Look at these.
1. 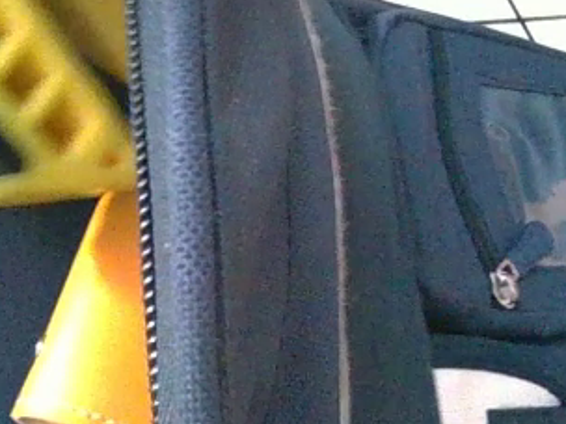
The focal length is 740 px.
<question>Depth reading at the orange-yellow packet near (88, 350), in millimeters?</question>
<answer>Roughly 148 millimetres.</answer>
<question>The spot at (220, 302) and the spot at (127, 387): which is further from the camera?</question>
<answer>the spot at (127, 387)</answer>
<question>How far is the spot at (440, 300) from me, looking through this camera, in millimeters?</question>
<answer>It's about 262 millimetres away.</answer>
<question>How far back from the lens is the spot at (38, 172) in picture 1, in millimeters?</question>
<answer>Somewhere near 124 millimetres.</answer>
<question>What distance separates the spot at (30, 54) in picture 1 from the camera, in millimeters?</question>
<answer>It's about 118 millimetres away.</answer>
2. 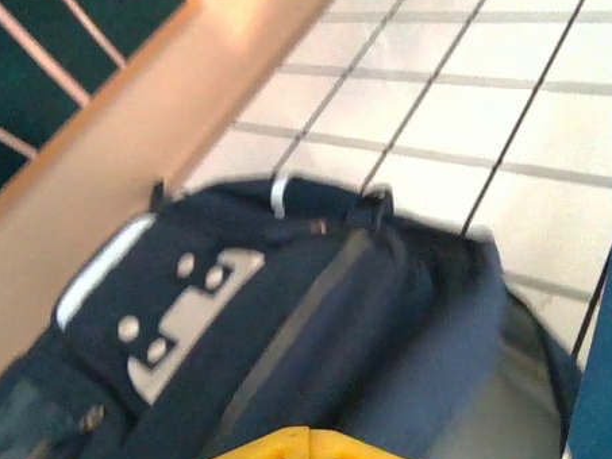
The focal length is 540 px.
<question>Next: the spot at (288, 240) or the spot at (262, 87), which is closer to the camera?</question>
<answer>That would be the spot at (288, 240).</answer>
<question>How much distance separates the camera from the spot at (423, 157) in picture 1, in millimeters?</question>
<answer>289 millimetres.</answer>
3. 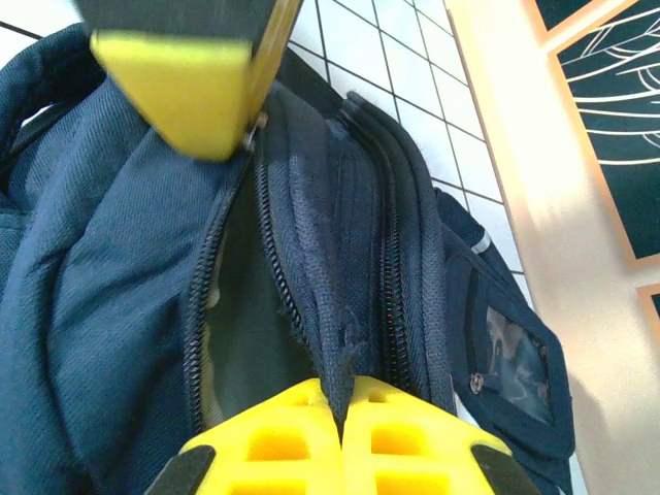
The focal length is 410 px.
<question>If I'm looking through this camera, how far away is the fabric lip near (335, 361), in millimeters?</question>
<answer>It's roughly 78 millimetres from the lens.</answer>
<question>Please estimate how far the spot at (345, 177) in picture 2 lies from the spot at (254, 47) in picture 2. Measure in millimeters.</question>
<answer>They're about 262 millimetres apart.</answer>
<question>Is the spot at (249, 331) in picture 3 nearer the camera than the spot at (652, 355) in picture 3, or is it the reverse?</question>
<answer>The spot at (249, 331) in picture 3, by the look of it.</answer>
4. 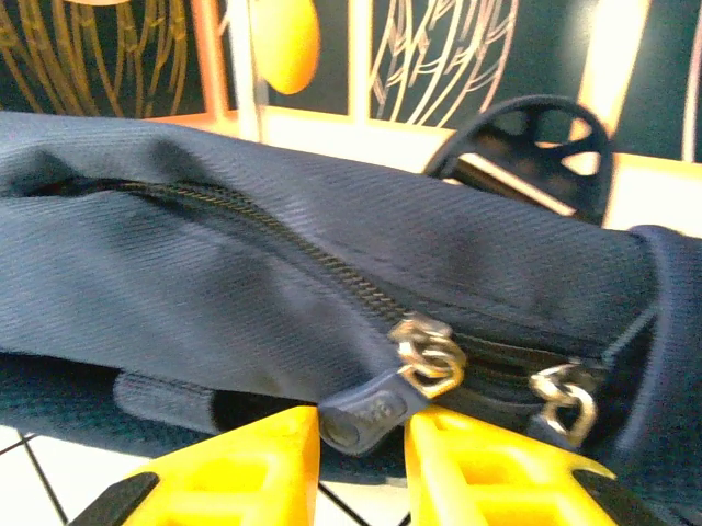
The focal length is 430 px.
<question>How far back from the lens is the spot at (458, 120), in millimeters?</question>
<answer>It's about 584 millimetres away.</answer>
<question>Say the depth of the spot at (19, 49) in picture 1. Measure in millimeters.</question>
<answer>The spot at (19, 49) in picture 1 sits about 115 millimetres away.</answer>
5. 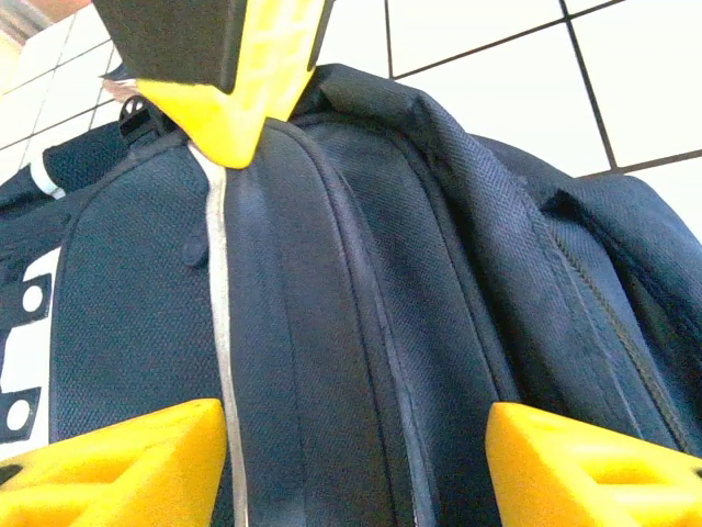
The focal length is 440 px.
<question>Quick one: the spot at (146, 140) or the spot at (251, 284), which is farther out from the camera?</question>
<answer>The spot at (146, 140) is farther.</answer>
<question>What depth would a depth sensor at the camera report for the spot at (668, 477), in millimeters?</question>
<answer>Depth: 63 millimetres.</answer>
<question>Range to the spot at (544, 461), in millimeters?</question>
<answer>About 69 millimetres from the camera.</answer>
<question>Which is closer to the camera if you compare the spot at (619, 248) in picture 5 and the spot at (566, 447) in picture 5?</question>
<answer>It looks like the spot at (566, 447) in picture 5 is nearer.</answer>
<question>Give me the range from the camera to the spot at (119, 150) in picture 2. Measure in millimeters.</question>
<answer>Around 543 millimetres.</answer>
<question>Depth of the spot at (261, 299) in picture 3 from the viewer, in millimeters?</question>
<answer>Looks like 107 millimetres.</answer>
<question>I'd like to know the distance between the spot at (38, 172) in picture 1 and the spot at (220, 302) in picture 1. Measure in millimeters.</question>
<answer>Close to 63 millimetres.</answer>
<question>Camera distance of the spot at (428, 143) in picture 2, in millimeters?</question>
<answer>482 millimetres from the camera.</answer>
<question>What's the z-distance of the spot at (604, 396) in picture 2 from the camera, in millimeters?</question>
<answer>Somewhere near 175 millimetres.</answer>
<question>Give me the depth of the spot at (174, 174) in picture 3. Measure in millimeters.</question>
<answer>It's 110 millimetres away.</answer>
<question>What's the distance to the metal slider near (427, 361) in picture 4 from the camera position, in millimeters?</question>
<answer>About 79 millimetres from the camera.</answer>
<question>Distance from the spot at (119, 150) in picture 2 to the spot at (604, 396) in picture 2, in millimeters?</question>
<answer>Just about 487 millimetres.</answer>
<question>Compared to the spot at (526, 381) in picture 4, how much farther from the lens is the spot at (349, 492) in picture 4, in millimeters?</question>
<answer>Around 148 millimetres deeper.</answer>
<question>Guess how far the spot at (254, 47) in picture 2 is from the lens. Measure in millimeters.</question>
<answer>About 662 millimetres from the camera.</answer>
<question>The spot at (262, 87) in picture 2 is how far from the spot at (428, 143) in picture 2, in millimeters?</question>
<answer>Looks like 239 millimetres.</answer>
